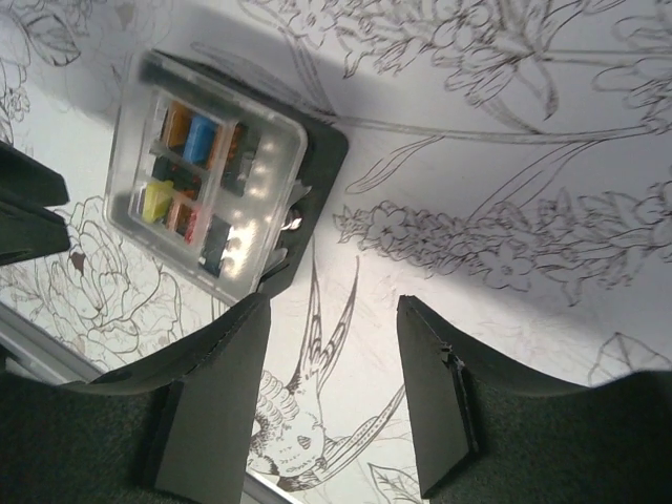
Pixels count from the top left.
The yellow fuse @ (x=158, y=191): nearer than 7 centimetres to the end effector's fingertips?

no

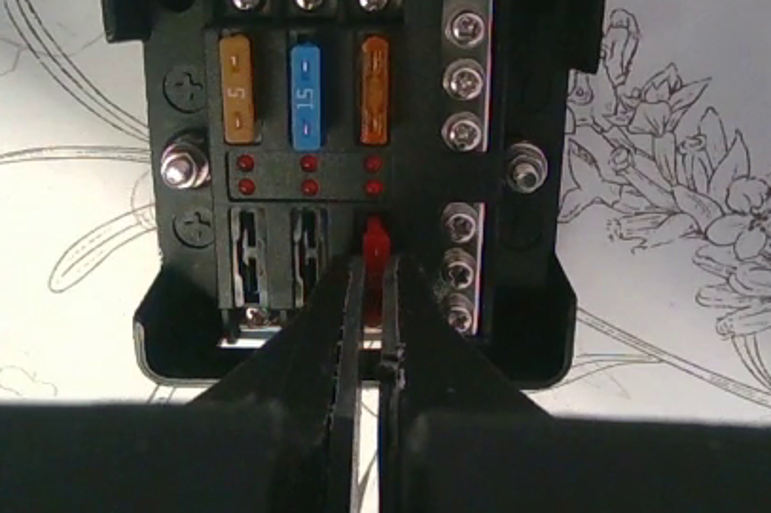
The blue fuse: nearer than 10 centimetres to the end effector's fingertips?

yes

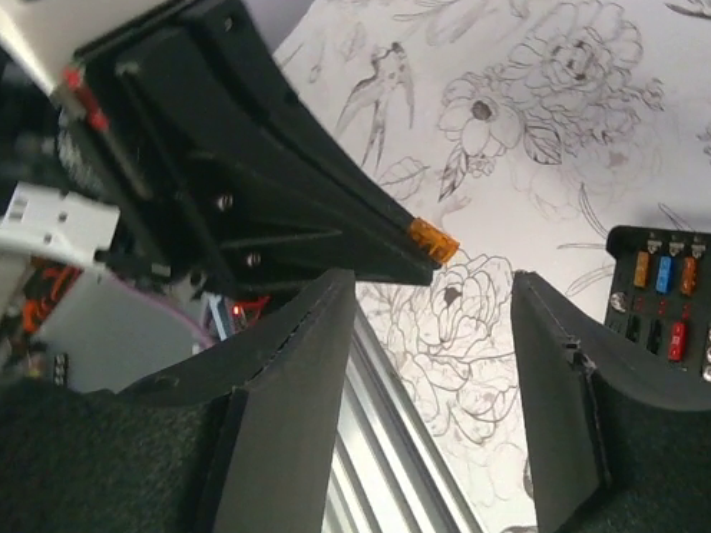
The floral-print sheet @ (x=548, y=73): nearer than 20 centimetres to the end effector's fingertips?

no

